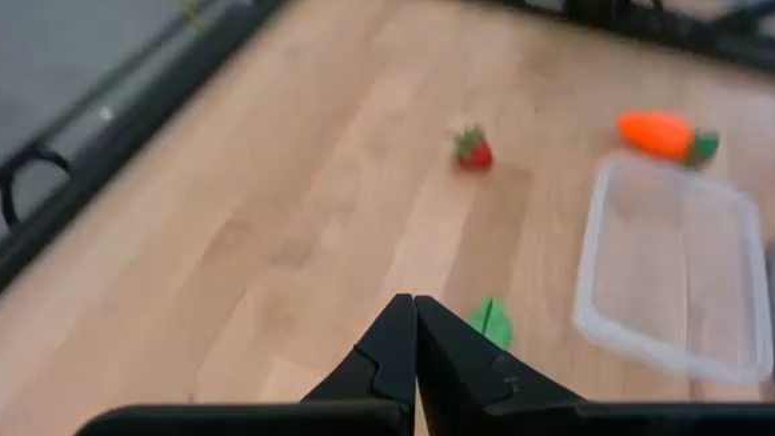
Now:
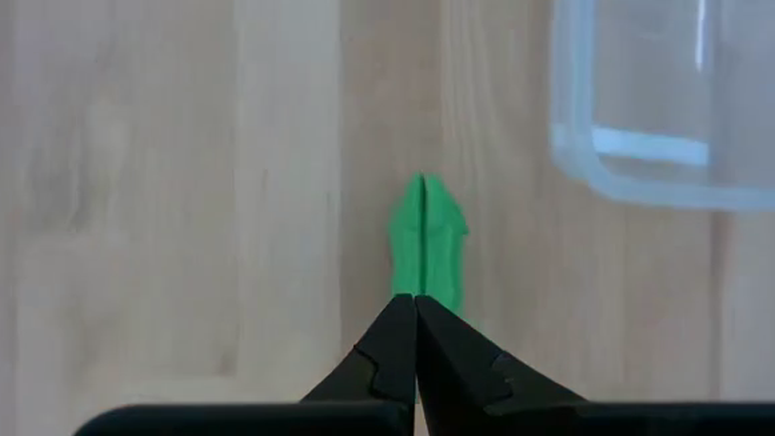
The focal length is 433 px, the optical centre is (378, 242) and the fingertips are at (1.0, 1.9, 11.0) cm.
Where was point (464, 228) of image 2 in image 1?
[510, 336]
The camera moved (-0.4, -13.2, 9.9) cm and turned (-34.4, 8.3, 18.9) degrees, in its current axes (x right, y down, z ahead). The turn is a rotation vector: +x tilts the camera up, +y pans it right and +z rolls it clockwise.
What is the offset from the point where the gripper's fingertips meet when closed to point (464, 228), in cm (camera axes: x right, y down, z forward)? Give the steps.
Match in image 1: (510, 336)
Lens distortion: small
With the camera's turn undone = (510, 336) rotated by (34.4, -8.3, -18.9) degrees = (430, 30)
Parallax in y = 30 - 228 = -198 px
Pixels from centre = 30 - 242 = -212 px
Depth = (focal length * move down - pixels from centre * move ahead) / parallax = (433 * (-13.2) - (-212) * 9.9) / (-198) = (-5715.6 - (-2098.8)) / (-198) = -3616.8 / (-198) = 18.3 cm
Right of the camera = (x - centre x) * depth / focal length = (464 - 378) * 18.3 / 433 = 3.6 cm
Down from the camera = (y - centre y) * depth / focal length = (228 - 242) * 18.3 / 433 = -0.6 cm
From the fingertips = (right, down, depth) - fingertips = (3.6, -0.6, 18.3) - (1.0, 1.9, 11.0) = (2.6, -2.5, 7.3) cm
Would the fingertips close on that exact spot? no
